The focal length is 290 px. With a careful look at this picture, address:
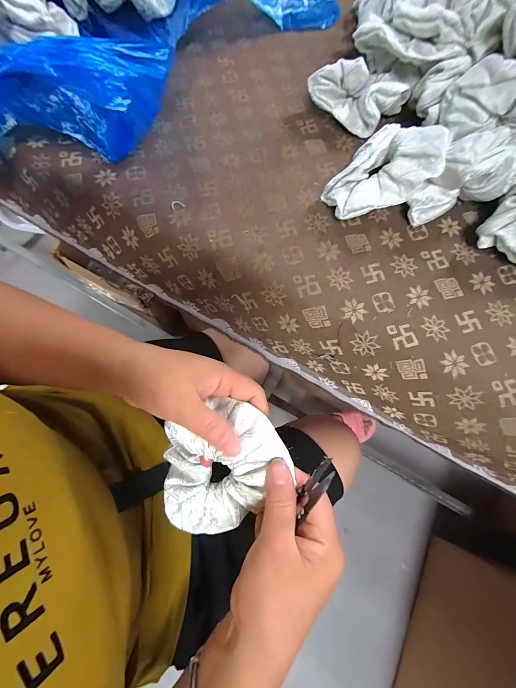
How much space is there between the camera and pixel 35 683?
136mm

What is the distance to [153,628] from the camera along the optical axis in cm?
27.4

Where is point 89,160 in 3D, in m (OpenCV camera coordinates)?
(-0.179, -0.195, 0.309)

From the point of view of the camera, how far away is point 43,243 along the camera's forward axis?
117.2 centimetres

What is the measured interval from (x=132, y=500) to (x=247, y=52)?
1.803 feet

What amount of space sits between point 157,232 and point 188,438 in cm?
20.0

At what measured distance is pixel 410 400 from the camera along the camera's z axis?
27.5 centimetres

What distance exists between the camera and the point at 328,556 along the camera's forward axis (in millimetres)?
182

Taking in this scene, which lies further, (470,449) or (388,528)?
(388,528)

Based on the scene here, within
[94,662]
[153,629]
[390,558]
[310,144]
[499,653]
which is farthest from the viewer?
[390,558]

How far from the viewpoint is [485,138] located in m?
0.27

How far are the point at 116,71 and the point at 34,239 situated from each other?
49.36 inches

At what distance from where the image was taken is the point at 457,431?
271 millimetres

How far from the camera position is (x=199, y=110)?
0.34 m

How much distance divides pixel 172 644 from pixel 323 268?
39.2cm

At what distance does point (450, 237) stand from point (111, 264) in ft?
1.28

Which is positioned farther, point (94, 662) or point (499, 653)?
point (499, 653)

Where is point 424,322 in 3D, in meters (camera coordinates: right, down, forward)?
(0.147, -0.019, 0.257)

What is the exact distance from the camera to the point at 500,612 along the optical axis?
612 mm

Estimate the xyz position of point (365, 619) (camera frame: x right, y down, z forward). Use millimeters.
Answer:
(298, 761, 802)

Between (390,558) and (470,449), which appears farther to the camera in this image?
(390,558)

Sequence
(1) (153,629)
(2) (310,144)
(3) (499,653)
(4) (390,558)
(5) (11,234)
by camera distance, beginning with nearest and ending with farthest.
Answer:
(1) (153,629) → (2) (310,144) → (3) (499,653) → (4) (390,558) → (5) (11,234)

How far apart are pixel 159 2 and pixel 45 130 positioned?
250 millimetres
